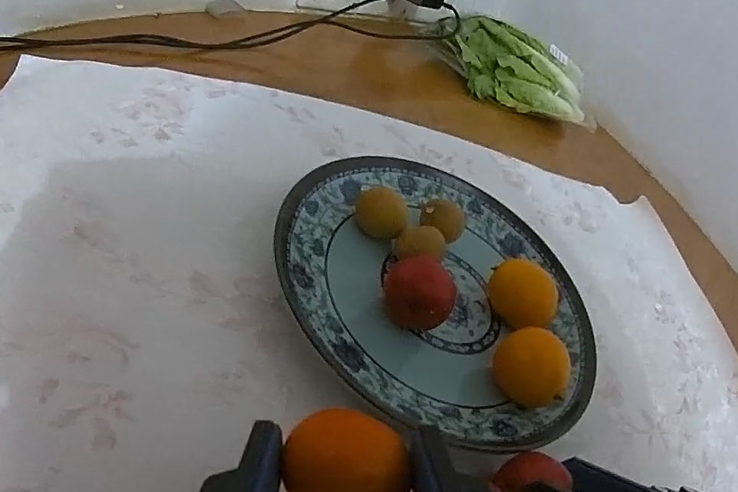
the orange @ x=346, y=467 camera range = 10.4 cm.
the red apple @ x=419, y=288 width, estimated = 3.1 cm.
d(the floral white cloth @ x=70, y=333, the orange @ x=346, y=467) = 11.7 cm.
